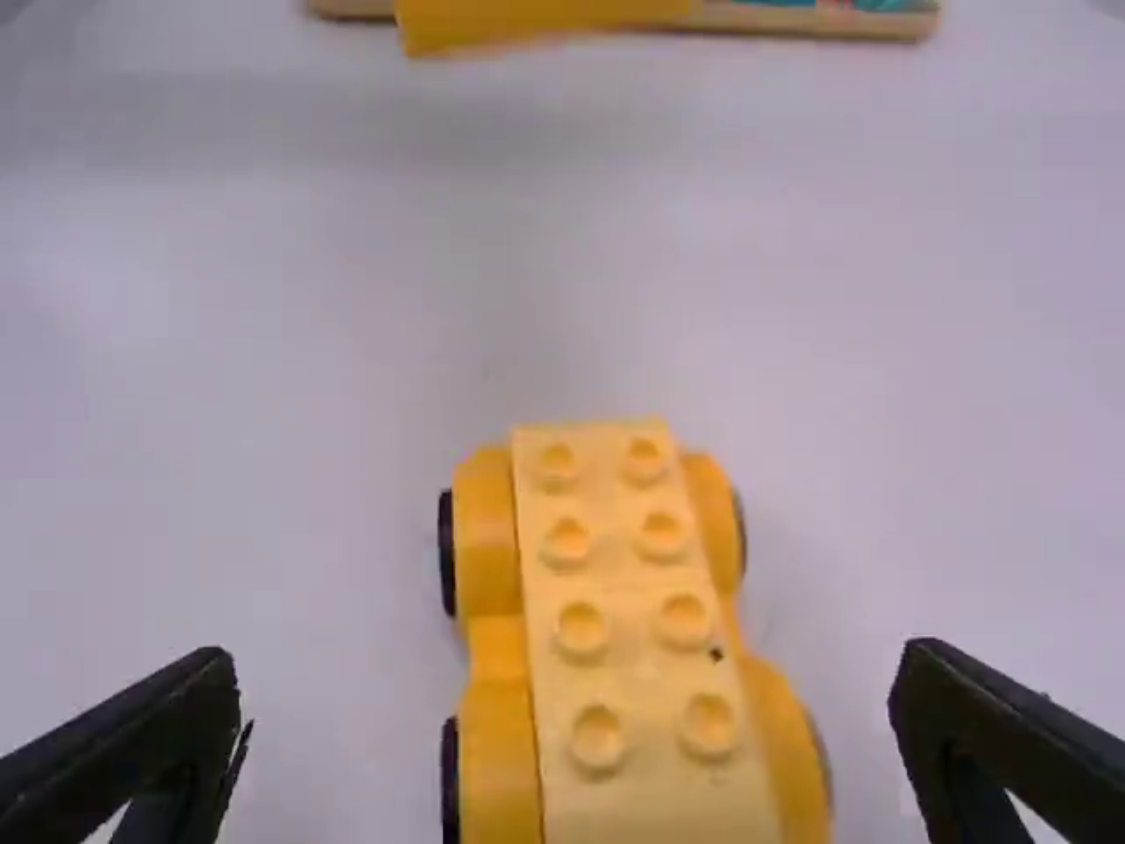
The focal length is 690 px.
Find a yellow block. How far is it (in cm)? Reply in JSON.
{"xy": [645, 728], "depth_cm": 9.8}
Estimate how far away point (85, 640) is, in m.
0.145
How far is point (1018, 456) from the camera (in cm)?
19.5
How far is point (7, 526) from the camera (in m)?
0.162
